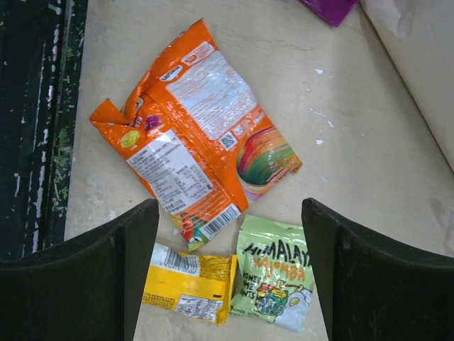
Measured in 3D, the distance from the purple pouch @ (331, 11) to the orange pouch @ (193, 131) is 18.6 cm.
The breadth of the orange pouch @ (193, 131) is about 11.7 cm.
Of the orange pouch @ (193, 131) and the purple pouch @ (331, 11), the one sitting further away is the purple pouch.
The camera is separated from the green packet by 25.6 cm.
